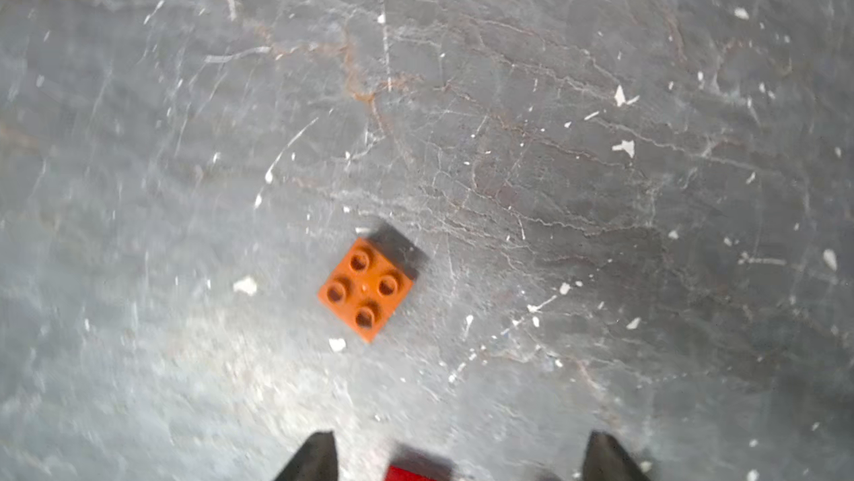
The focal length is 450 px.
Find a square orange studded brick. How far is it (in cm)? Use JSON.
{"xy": [367, 287], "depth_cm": 20.1}
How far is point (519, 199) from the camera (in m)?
0.225
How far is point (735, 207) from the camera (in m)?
0.224
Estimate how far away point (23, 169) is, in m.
0.226
